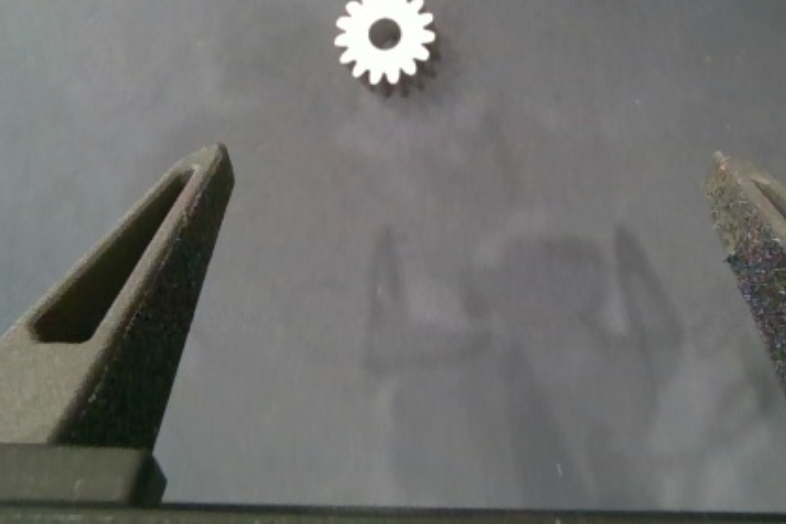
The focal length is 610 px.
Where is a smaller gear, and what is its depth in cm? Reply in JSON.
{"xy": [386, 36], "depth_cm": 27.9}
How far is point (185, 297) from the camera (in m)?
0.099
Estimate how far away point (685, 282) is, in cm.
26.0
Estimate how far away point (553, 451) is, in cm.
26.0
